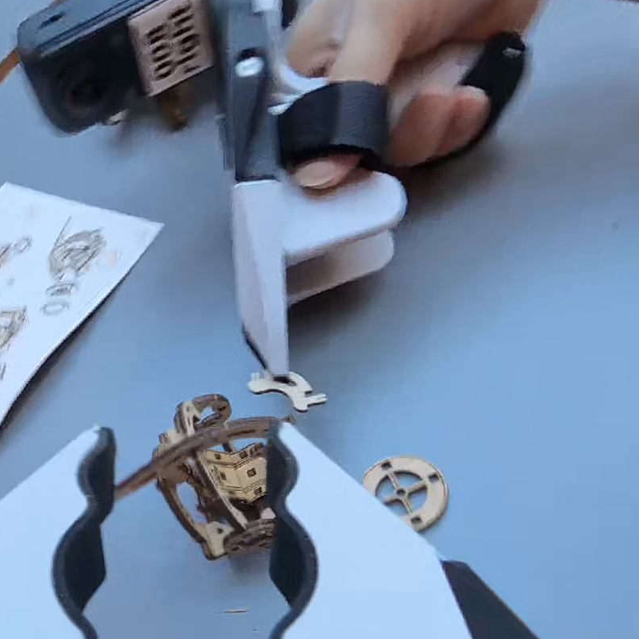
> Which would the camera see as farther away: pixel <161, 167> or the half-built wooden model at <216, 487>?
Pixel <161, 167>.
> What is the distance between the camera and pixel <481, 555>?
20.8 centimetres.
> Tell me the distance from the camera to pixel <244, 514>.
21.0 centimetres.
> Could you figure out which of pixel <180, 618> and pixel <154, 23> is farther away?
Pixel <154, 23>.
> From the camera, how far is pixel <315, 67>?
27.7 centimetres.
> Distance from camera to pixel <359, 357>: does it exceed 16 centimetres? Reply YES or NO.
YES.
> How far would I have to move to get from the half-built wooden model at <216, 487> to pixel <481, 555> in a straight line?
8.8 centimetres.
> What is the Euclidean distance between pixel <180, 618> and pixel <154, 23>?
23.3 centimetres.
